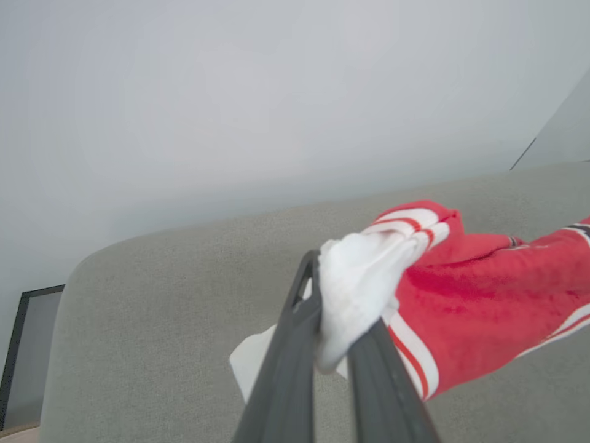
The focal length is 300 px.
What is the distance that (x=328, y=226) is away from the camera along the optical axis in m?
0.491

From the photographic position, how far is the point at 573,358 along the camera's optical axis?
1.184 ft

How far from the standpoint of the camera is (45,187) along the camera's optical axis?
51.4 centimetres

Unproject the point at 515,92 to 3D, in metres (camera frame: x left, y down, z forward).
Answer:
(-0.418, -0.245, 0.518)

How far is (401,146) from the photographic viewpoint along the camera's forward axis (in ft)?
1.934

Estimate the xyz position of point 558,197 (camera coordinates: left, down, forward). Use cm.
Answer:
(-50.7, -4.6, 51.9)

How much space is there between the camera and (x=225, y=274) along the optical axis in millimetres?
455

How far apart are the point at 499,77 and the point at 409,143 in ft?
0.623

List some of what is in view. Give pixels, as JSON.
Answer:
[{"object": "dark-framed panel", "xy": [24, 357]}]

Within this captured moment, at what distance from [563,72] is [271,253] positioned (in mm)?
633

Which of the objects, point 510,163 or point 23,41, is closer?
point 23,41

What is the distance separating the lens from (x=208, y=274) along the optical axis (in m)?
0.457

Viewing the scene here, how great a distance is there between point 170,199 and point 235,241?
0.191 metres

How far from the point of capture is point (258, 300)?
427 mm

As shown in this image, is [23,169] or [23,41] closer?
[23,41]

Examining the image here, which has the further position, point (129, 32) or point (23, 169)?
point (23, 169)

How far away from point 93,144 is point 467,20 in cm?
57.0

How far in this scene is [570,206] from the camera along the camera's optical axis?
1.653ft
